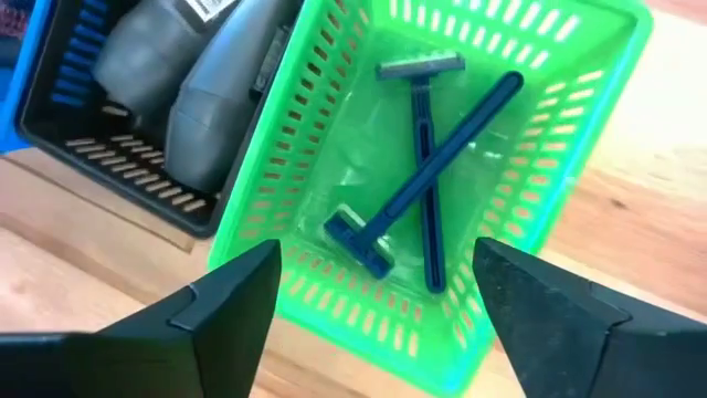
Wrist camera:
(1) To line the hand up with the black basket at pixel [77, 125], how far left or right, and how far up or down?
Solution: Left: 15.2 cm and up: 2.6 cm
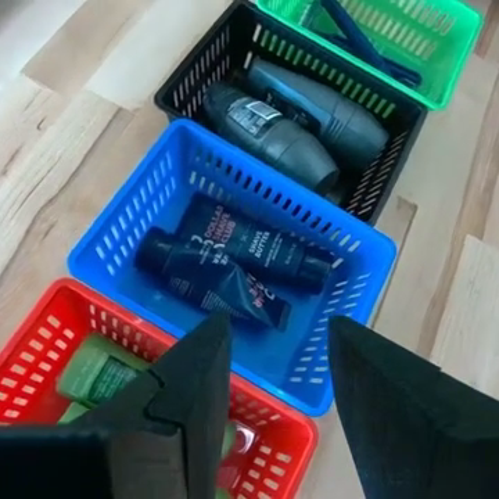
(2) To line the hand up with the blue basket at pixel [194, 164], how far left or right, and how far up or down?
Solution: Left: 4.0 cm and up: 1.1 cm
